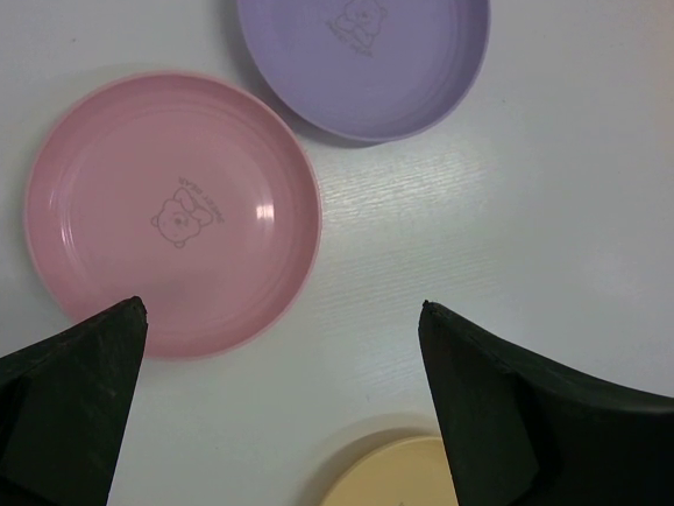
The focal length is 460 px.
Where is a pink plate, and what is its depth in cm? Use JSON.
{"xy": [174, 196], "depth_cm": 33.1}
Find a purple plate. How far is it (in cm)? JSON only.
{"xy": [373, 56], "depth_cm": 35.9}
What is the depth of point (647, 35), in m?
0.42
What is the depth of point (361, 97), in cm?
35.8
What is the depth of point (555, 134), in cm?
40.6
